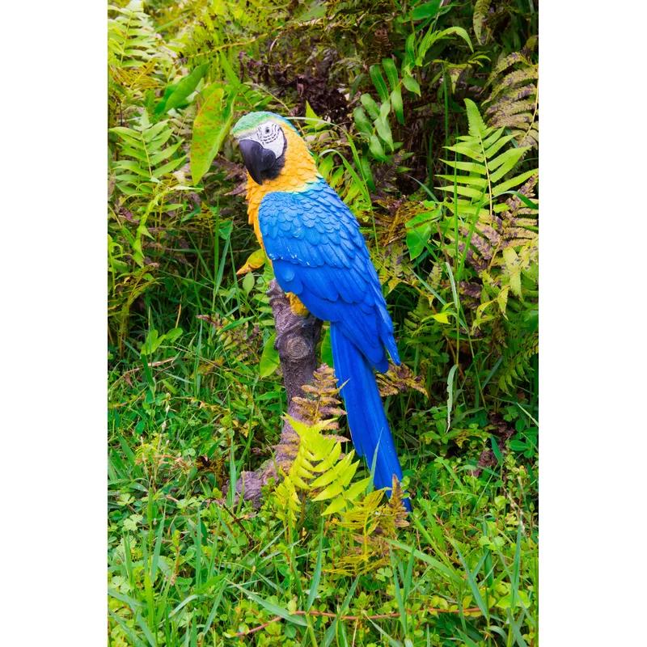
<question>Tell me the depth offset from the parrot statue located at 322,273 to the surface at 201,56.
a: 0.17 m
b: 0.74 m
c: 0.08 m
d: 0.35 m</question>
<answer>d</answer>
<question>Let me know the depth of the surface at 512,213.
a: 3.71 m
b: 1.78 m</question>
<answer>b</answer>
<question>From where this photo was taken, how far away is the surface at 459,355?
a: 1.87 m
b: 2.72 m</question>
<answer>a</answer>
<question>Give me the depth of the surface at 255,427.
a: 0.94 m
b: 1.85 m</question>
<answer>b</answer>
<question>What is the direct line distance between the parrot statue located at 322,273 and the surface at 255,427?
a: 0.34 m
b: 0.58 m
c: 0.20 m
d: 0.12 m</question>
<answer>a</answer>
